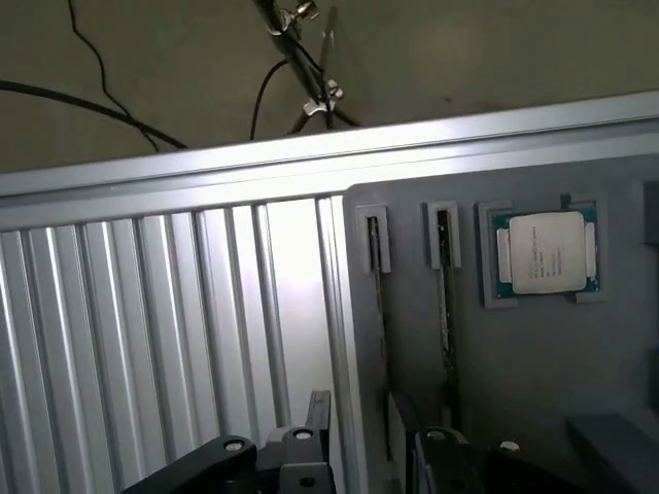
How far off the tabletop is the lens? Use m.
Approx. 0.245 metres
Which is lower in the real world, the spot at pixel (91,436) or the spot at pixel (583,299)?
The spot at pixel (91,436)
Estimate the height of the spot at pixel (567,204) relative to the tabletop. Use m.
Approx. 0.018 metres
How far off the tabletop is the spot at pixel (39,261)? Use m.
Approx. 0.000 metres
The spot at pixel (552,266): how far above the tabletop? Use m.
Approx. 0.024 metres
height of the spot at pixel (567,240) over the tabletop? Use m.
Approx. 0.024 metres
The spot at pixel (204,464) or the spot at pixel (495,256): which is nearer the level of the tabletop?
The spot at pixel (495,256)
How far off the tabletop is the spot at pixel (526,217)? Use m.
Approx. 0.023 metres
